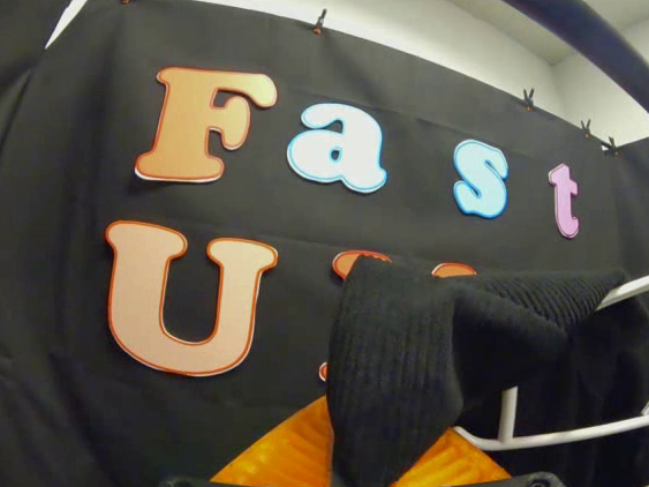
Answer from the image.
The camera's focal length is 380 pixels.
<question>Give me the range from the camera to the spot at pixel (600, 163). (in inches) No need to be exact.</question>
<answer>About 44 in</answer>
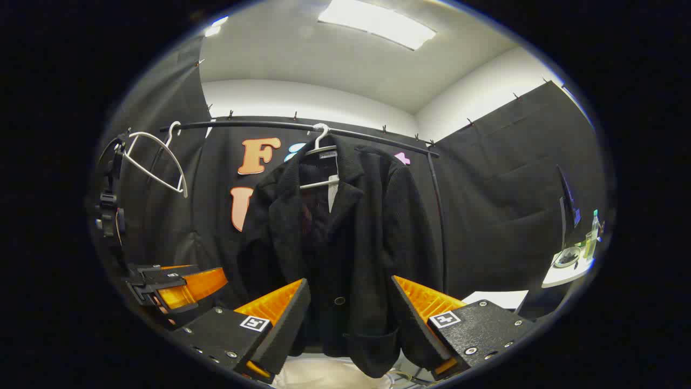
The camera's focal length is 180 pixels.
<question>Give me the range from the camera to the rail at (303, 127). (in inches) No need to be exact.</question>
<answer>About 16 in</answer>
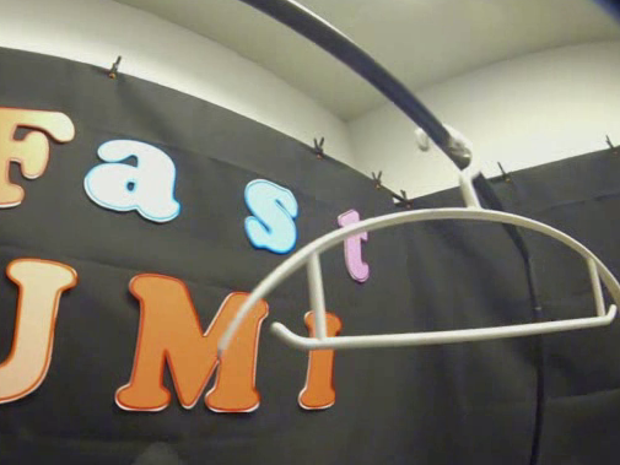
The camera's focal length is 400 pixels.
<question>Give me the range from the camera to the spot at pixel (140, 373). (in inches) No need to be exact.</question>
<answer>About 24 in</answer>
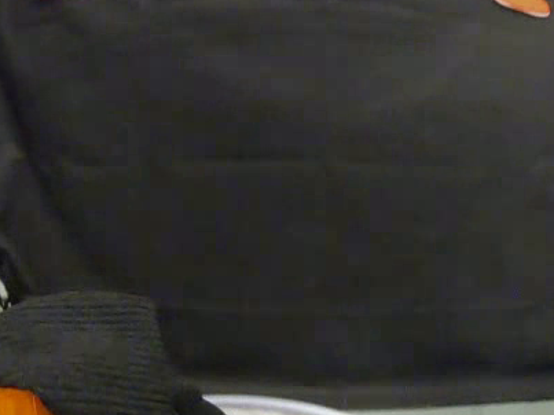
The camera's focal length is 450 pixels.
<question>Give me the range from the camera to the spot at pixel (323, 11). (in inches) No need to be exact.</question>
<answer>About 31 in</answer>
